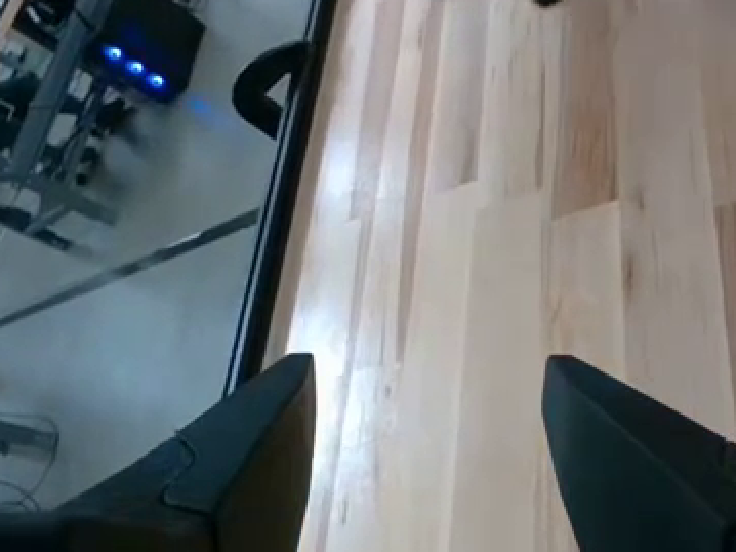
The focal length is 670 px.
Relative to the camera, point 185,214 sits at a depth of 111.2 in.
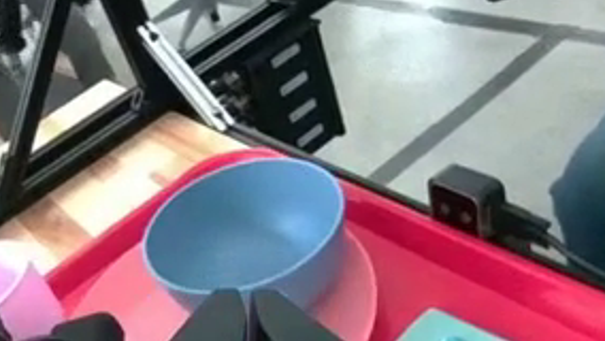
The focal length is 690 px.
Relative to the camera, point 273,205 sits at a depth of 21.6 in.
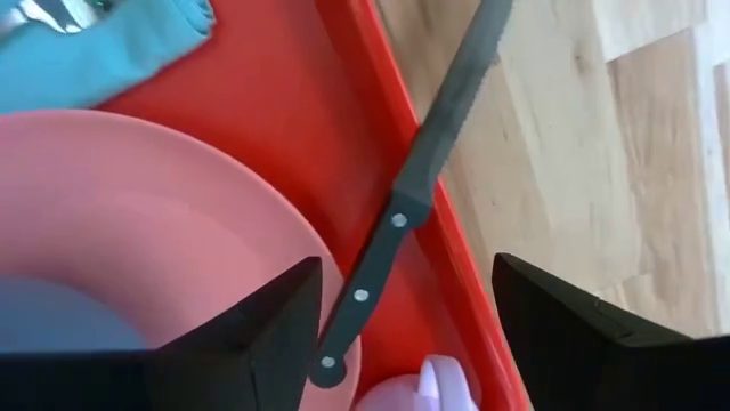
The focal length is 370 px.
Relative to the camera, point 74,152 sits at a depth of 6.5 in.
